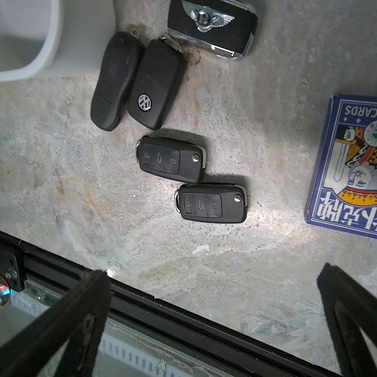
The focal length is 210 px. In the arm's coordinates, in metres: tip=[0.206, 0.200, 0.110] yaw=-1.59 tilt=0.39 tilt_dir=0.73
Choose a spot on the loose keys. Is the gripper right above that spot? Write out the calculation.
Loose keys: at (171, 159)
Spot straight below the gripper: (247, 223)
Gap right in the image ≈ -0.067 m
Gap up in the image ≈ 0.055 m
Image right, in the arm's axes = (cos(yaw), sin(yaw)) = (cos(-1.59), sin(-1.59)) = (-0.019, -1.000)
Image up, in the arm's axes = (-sin(yaw), cos(yaw)) = (1.000, -0.019)
Move = gap right * image right + gap up * image up = -0.067 * (-0.019, -1.000) + 0.055 * (1.000, -0.019) = (0.056, 0.066) m
New position = tip + move = (0.206, 0.200) + (0.056, 0.066) = (0.262, 0.266) m
Distance to move = sqrt(0.056^2 + 0.066^2) = 0.087 m
Lined up (within 0.02 m)? 0.087 >= 0.02, so no
